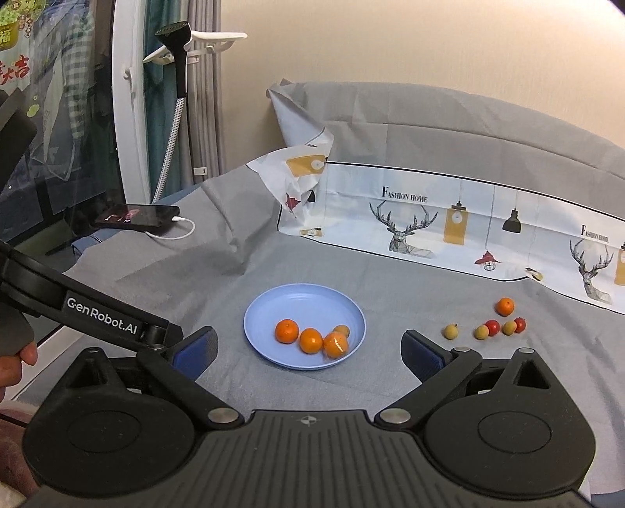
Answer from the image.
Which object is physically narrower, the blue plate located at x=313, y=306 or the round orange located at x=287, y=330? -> the round orange
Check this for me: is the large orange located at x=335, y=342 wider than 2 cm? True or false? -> true
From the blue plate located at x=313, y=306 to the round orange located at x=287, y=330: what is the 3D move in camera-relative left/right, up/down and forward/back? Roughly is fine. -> 4 cm to the left, 3 cm down, 8 cm back
